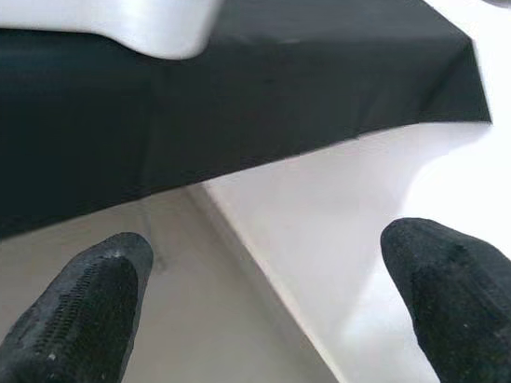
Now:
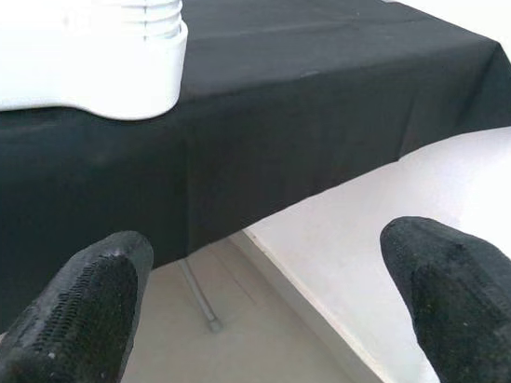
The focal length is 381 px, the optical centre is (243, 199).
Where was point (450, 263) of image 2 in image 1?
on the gripper
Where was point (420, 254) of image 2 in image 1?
on the gripper
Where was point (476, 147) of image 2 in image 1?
[429, 136]
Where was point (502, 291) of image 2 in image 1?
on the gripper
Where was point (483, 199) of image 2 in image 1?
[425, 185]
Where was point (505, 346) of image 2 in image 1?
on the gripper
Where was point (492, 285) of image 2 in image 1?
on the gripper
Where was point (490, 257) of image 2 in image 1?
on the gripper
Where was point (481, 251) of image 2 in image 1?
on the gripper
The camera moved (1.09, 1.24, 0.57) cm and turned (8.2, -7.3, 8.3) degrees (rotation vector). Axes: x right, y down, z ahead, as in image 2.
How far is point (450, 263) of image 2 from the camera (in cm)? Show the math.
In image 1: it moves with the camera, so can't triangulate
Estimated depth ~ 7.3 cm
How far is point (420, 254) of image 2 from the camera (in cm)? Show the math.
In image 1: it moves with the camera, so can't triangulate
Estimated depth ~ 8.2 cm
